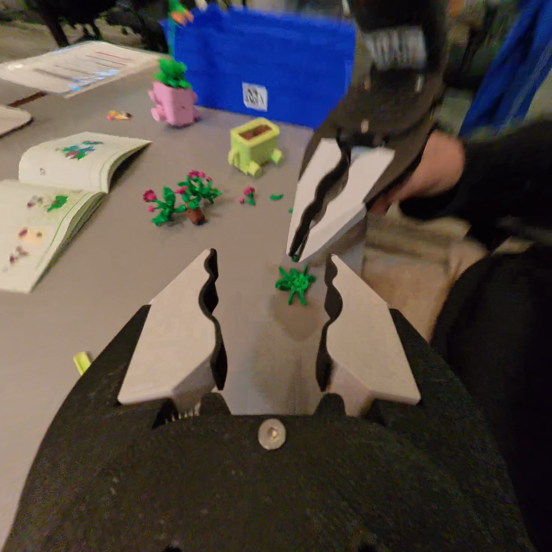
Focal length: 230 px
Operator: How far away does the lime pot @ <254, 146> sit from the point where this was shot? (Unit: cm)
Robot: Roughly 29.4 cm
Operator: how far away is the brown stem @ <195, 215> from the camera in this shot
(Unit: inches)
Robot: Roughly 9.8 in
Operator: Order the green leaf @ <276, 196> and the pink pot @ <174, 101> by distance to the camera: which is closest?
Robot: The green leaf
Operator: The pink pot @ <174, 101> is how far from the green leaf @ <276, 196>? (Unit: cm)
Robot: Roughly 22.4 cm
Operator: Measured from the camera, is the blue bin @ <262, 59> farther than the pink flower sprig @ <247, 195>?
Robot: Yes
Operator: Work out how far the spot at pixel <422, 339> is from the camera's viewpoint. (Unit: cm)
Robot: Roughly 7.7 cm
